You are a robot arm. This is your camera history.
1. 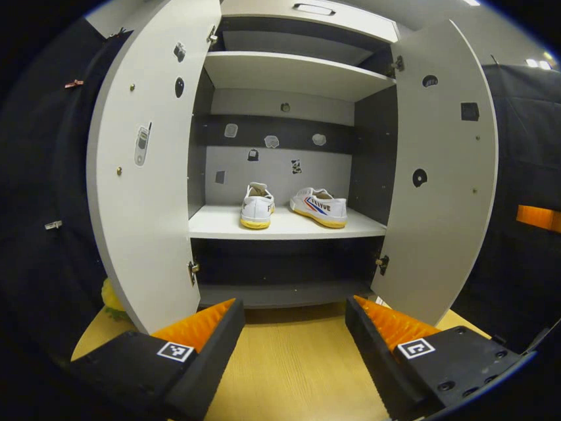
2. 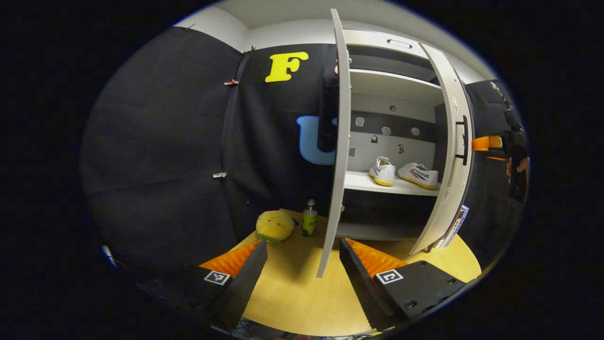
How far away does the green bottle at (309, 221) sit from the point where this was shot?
about 61.4 cm
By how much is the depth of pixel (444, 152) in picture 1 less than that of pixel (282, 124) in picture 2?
54.9 cm
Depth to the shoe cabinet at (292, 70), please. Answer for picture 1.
about 42.7 cm
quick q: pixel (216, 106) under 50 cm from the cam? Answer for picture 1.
nope
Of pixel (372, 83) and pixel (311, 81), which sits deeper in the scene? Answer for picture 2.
pixel (311, 81)
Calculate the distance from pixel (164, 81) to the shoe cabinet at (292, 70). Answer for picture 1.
about 36.7 cm
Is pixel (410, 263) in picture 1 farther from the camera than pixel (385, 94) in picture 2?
nope
